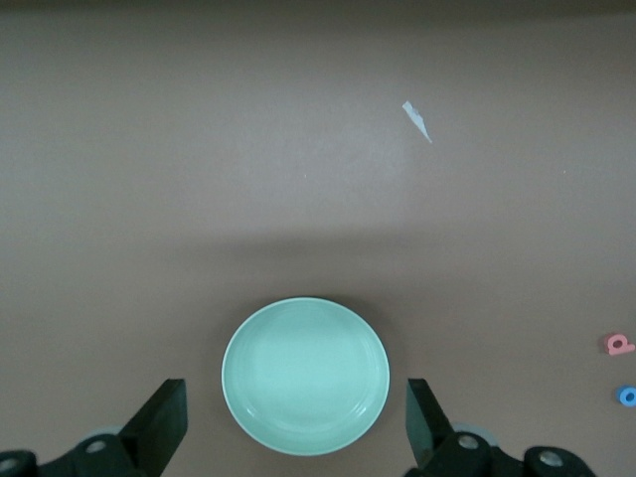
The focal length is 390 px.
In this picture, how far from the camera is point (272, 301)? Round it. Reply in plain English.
The depth is 47 centimetres.
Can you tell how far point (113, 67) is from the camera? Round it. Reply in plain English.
Roughly 43 centimetres.
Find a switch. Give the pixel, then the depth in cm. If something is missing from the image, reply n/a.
n/a
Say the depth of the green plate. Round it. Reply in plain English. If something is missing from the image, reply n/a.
Roughly 47 centimetres.
